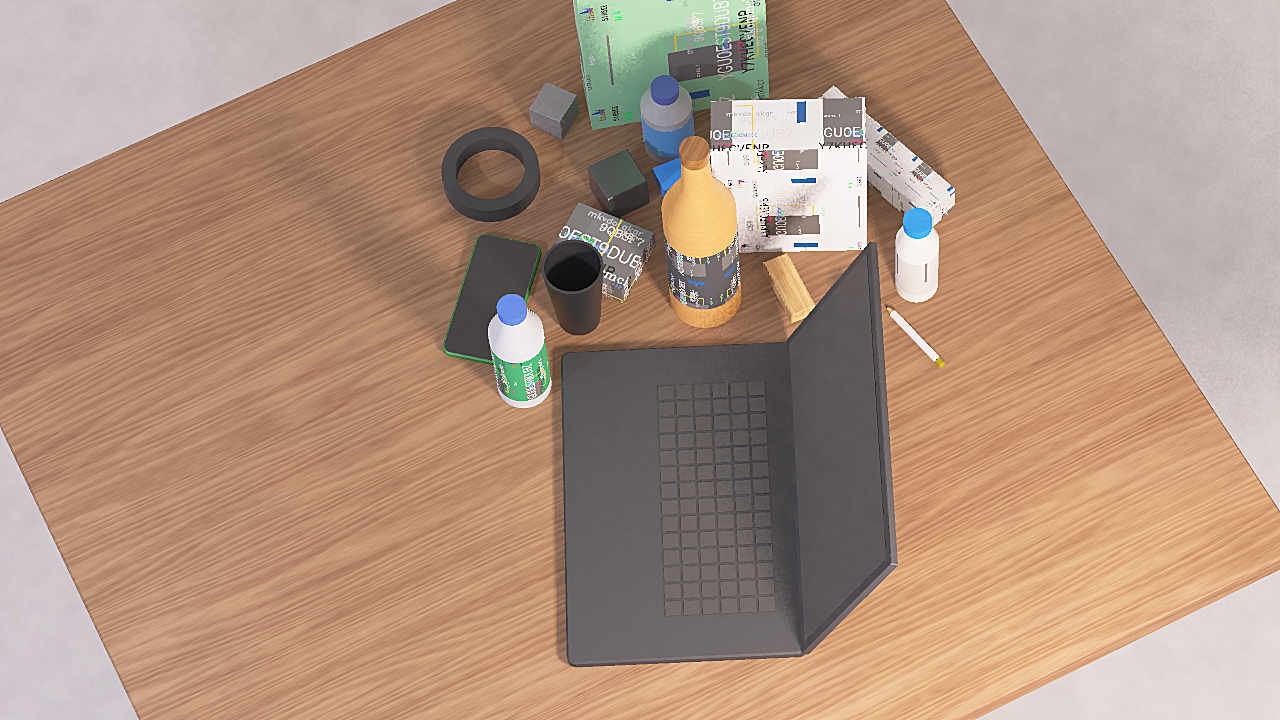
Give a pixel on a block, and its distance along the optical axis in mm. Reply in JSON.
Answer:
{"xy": [788, 287], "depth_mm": 4065}

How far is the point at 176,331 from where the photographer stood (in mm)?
4100

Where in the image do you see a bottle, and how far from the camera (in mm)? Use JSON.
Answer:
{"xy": [666, 118], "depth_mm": 4093}

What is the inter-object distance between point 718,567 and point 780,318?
0.991 feet

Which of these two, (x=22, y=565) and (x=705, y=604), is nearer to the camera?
(x=705, y=604)

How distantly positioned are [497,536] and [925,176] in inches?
23.65

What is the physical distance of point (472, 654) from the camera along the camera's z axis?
3904 mm

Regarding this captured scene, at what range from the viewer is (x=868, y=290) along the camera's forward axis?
3.846 m

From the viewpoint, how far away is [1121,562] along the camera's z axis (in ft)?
12.840

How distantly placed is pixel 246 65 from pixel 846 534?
183.6cm

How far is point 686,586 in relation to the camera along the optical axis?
154.04 inches

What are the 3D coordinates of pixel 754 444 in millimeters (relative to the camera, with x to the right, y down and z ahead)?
(119, 87, 3986)

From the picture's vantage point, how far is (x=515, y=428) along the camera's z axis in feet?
13.199

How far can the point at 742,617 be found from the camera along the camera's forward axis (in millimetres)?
3894

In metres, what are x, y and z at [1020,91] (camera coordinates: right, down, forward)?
(0.522, -0.369, 5.288)

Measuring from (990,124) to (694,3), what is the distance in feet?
1.237

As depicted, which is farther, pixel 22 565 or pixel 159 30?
pixel 159 30

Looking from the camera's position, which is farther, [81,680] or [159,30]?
[159,30]

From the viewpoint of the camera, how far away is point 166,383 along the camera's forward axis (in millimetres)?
4071
